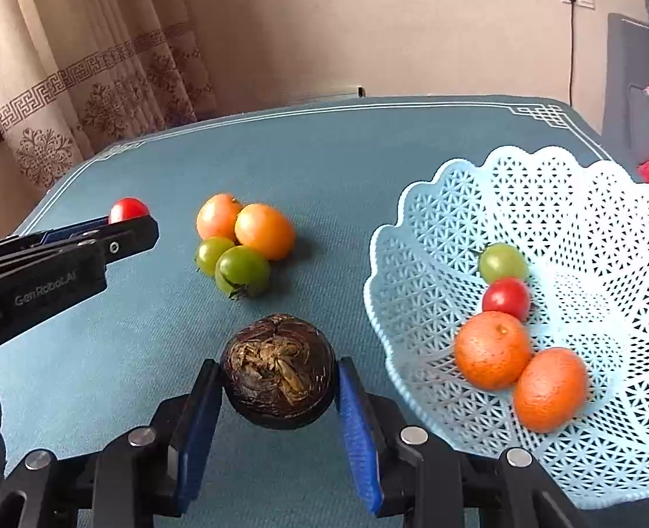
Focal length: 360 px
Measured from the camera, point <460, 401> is 5.6 inches away.
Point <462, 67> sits 45.9 inches from the camera.
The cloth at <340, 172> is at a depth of 13.0 inches.
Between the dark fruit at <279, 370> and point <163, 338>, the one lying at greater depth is point <163, 338>.
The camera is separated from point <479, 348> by 5.8 inches.
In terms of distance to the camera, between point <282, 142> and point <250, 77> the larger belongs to point <250, 77>.
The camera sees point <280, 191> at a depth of 12.7 inches.
